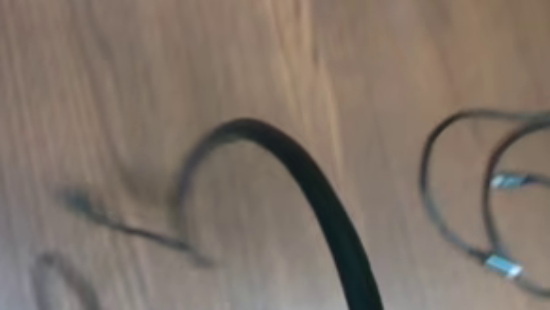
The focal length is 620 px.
Q1. what is distance of the spot at pixel (214, 70) to the camera
Give it in cm.
A1. 51.1 centimetres

Q2. What's the distance from my viewpoint to the spot at pixel (231, 191), in cm?
A2. 49.2 centimetres

Q3. Can you measure the spot at pixel (2, 144) to the spot at pixel (411, 250), in cm?
A3. 31.7 centimetres

Q4. what depth is the spot at pixel (2, 144) at
Give it in cm.
A4. 48.7 centimetres

Q5. what depth is the spot at pixel (547, 250) at
Give it in cm.
A5. 50.5 centimetres

Q6. distance from the spot at pixel (547, 250) to the spot at pixel (214, 70), in cm?
A6. 32.1 centimetres

Q7. Please estimate how far the spot at pixel (231, 191) lies from the spot at pixel (299, 40). Give it in cm.
A7. 13.9 centimetres

Q8. Estimate the distance from the camera to the spot at pixel (299, 40). Give it in cm.
A8. 52.2 centimetres

